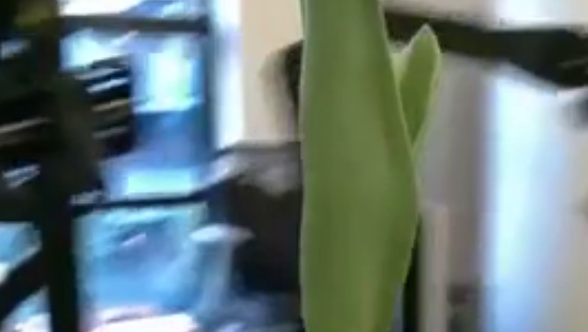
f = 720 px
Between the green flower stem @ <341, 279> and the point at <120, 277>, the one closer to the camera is the green flower stem @ <341, 279>.
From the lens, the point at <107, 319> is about 11.4 feet away.
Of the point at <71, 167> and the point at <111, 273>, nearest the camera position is the point at <71, 167>.
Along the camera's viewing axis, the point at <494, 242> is 11.5 feet out.
